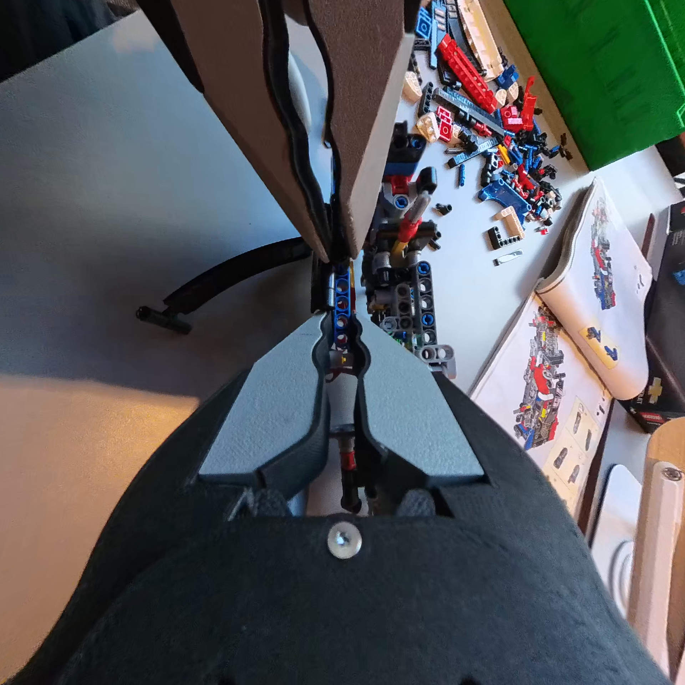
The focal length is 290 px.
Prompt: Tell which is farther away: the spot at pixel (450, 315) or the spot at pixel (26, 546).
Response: the spot at pixel (450, 315)

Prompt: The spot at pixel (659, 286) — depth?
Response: ~18.6 in

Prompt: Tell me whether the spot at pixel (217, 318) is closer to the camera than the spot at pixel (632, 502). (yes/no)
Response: yes

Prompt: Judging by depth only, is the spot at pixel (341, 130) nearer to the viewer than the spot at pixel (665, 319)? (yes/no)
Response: yes

